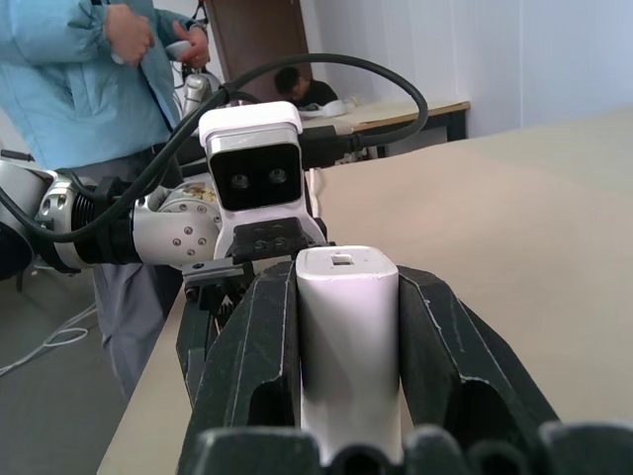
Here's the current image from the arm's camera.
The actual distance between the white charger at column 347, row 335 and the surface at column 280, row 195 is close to 0.117 meters.
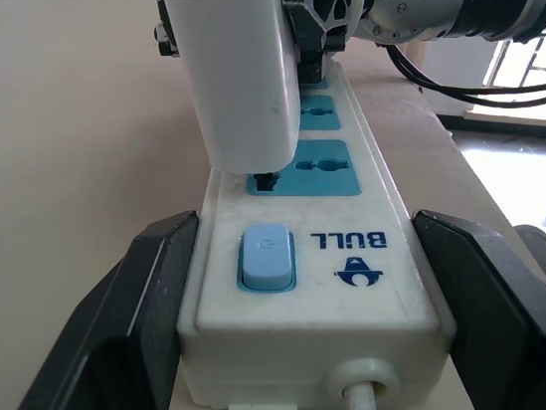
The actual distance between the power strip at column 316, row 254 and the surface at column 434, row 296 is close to 0.027 meters.
